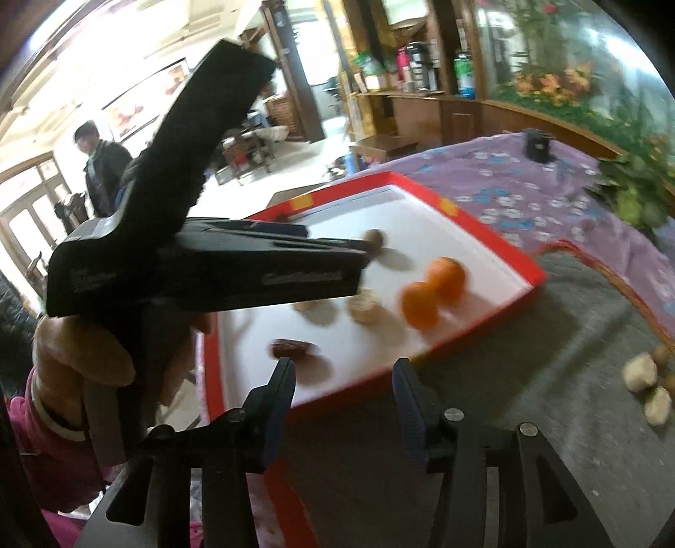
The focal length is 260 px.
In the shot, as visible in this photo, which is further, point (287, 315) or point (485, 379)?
point (287, 315)

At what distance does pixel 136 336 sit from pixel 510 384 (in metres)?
0.203

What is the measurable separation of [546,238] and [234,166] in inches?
132.37

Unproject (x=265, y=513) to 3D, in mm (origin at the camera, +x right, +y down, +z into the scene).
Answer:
(-46, 132, 115)

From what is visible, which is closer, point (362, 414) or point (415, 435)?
point (415, 435)

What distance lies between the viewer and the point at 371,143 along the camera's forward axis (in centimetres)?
135.8

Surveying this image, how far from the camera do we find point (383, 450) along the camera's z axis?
14.0 cm

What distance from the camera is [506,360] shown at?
6.09 inches

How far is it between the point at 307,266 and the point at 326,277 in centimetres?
1.1

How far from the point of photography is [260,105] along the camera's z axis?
350.1cm

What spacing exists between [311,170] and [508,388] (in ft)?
9.020

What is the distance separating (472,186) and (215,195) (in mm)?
3236

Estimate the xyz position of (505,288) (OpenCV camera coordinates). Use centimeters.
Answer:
(14.1, -1.0, 19.0)

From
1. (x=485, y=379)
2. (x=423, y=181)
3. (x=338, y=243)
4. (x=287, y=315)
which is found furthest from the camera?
(x=423, y=181)

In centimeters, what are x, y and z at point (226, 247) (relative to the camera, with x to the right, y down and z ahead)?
(-3.5, -1.6, 7.4)

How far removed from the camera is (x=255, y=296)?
84 mm

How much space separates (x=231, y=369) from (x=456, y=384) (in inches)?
6.59

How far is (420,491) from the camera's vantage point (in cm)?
11.8

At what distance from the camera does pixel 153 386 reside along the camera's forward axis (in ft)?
0.303

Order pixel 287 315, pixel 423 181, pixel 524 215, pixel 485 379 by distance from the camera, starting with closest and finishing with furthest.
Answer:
pixel 485 379, pixel 287 315, pixel 524 215, pixel 423 181

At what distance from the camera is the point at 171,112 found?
0.049m

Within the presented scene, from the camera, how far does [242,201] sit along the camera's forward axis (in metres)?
2.385

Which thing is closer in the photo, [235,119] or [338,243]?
[235,119]
